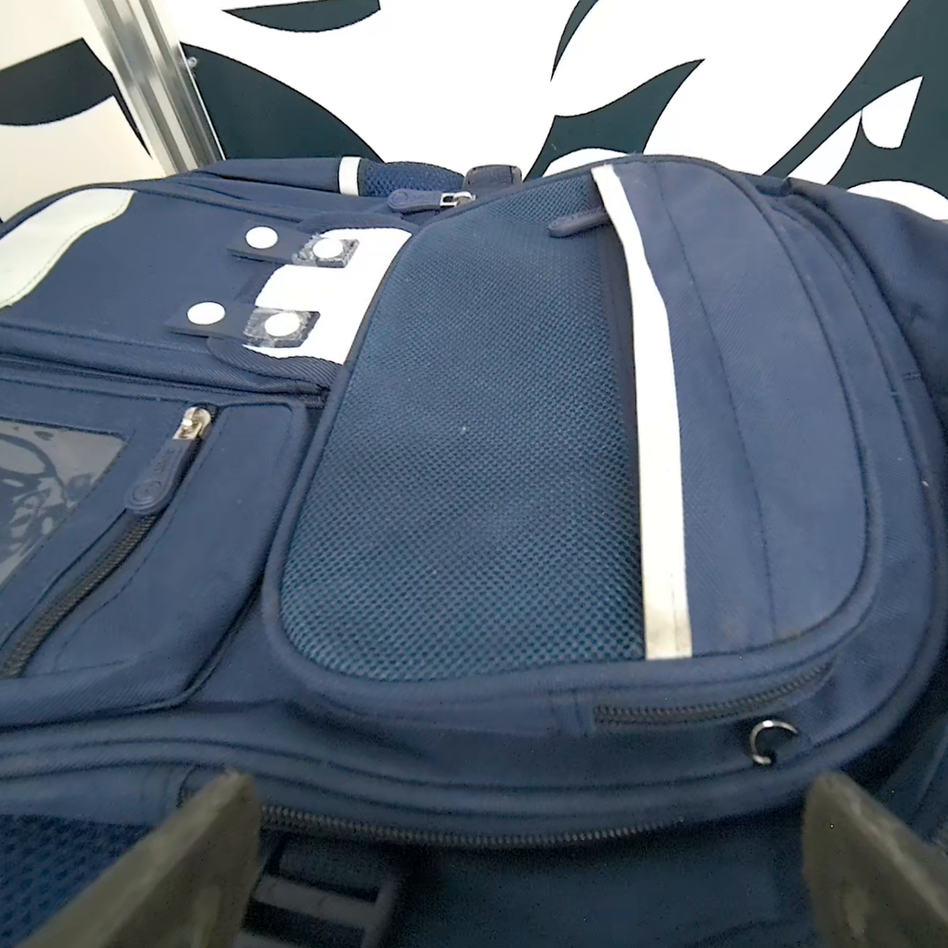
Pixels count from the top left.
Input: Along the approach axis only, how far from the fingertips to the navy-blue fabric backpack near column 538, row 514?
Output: Approx. 7.0 centimetres.
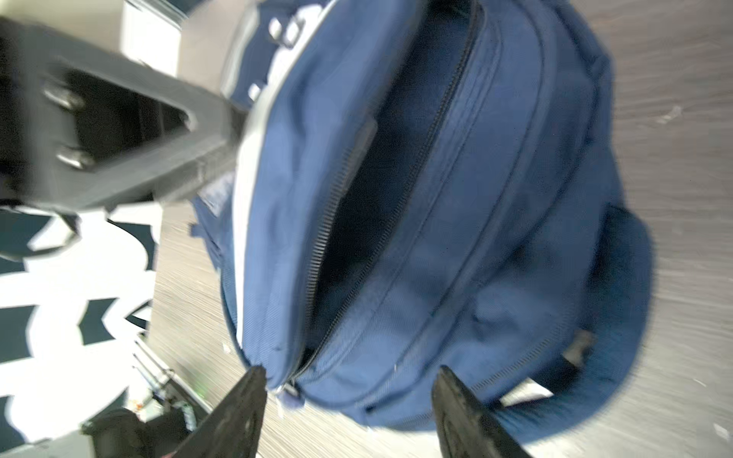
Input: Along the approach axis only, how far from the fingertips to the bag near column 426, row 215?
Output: Approx. 6.0 centimetres.
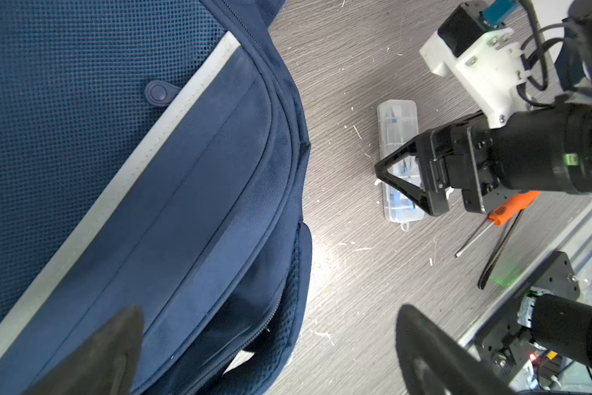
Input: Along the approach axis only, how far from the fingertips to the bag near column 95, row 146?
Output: Approx. 6.9 centimetres.
